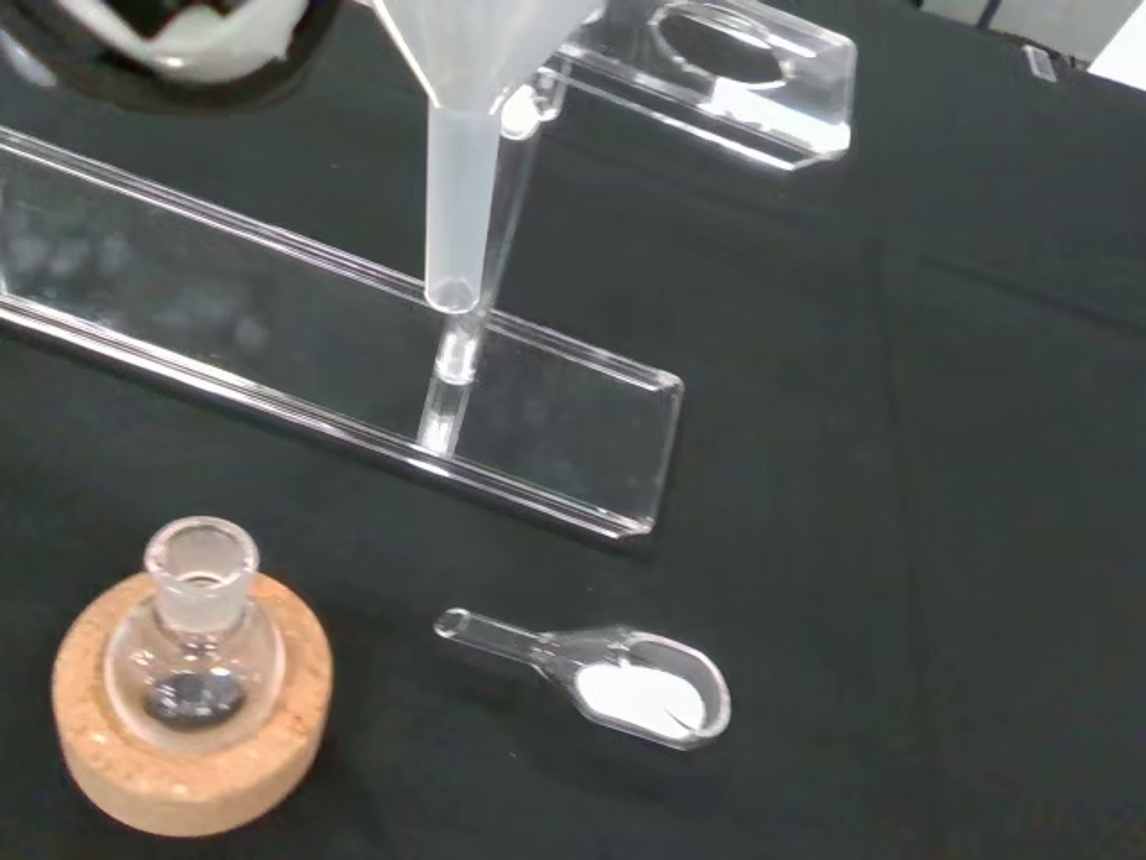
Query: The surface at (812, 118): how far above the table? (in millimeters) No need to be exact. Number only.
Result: 185
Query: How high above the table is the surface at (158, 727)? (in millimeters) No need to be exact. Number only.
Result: 31
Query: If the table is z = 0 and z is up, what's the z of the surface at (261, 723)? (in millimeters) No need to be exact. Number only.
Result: 30
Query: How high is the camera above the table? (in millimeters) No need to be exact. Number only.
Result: 344
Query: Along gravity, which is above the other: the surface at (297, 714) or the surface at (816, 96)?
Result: surface at (816, 96)
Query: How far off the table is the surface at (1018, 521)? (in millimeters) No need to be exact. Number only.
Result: 0
